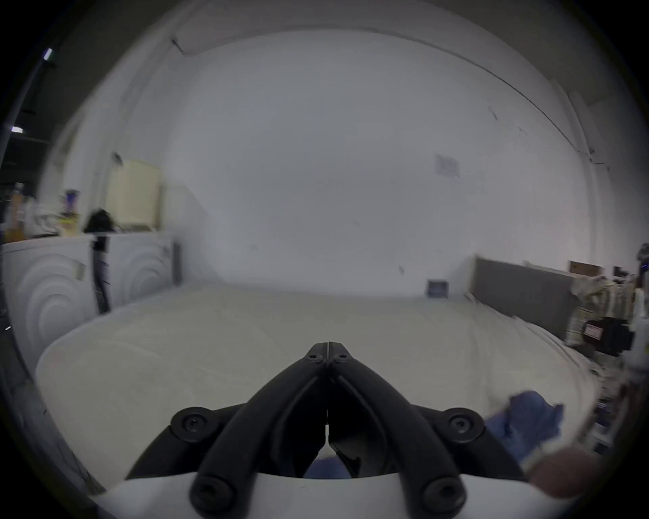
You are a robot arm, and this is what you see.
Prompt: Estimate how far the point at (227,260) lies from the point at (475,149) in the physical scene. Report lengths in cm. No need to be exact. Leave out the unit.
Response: 211

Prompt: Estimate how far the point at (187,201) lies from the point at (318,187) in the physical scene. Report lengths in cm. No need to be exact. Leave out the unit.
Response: 100

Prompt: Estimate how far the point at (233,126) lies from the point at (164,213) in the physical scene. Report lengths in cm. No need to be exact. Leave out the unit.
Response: 88

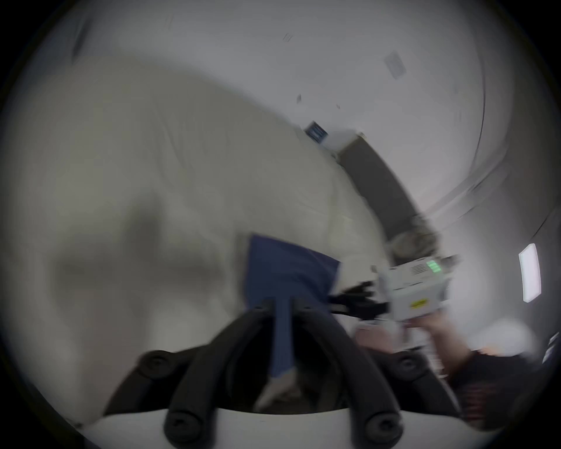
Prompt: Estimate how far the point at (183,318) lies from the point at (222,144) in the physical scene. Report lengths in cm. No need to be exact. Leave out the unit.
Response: 29

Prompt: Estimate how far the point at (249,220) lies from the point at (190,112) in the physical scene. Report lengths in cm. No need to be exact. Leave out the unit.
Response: 25

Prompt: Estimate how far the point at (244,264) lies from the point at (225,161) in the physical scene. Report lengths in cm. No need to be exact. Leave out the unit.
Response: 18

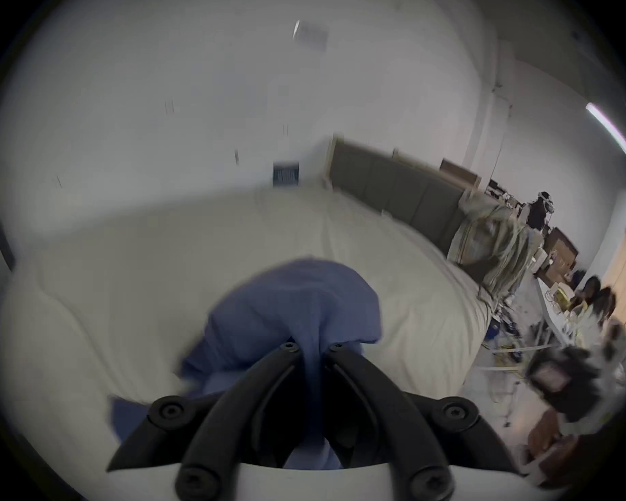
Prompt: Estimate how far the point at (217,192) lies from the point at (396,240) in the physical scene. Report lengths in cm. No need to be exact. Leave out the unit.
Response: 82

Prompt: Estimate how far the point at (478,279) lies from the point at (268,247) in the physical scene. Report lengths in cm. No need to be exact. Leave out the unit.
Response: 78

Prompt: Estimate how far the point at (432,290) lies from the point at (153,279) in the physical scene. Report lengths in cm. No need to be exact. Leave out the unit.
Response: 79

